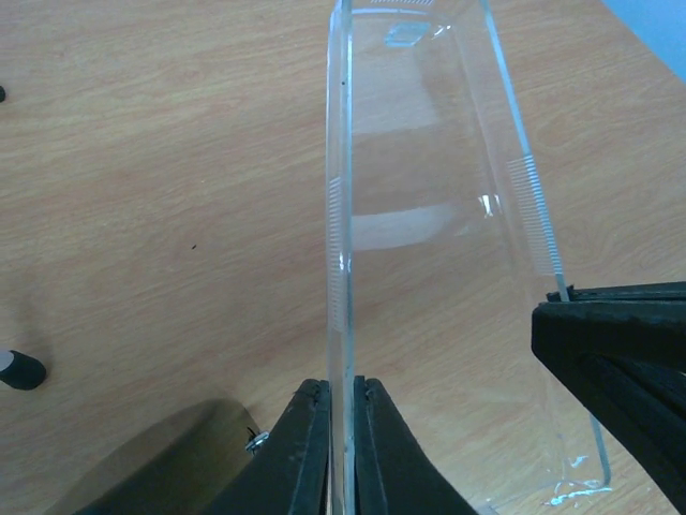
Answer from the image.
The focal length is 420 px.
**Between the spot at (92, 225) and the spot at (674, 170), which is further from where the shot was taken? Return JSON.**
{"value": "spot at (674, 170)"}

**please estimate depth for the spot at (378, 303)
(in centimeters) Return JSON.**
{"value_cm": 32.2}

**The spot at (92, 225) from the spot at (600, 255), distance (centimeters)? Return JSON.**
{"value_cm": 42.0}

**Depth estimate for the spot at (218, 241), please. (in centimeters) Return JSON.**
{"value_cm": 33.1}

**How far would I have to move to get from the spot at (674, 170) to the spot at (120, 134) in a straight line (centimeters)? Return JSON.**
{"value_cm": 52.3}

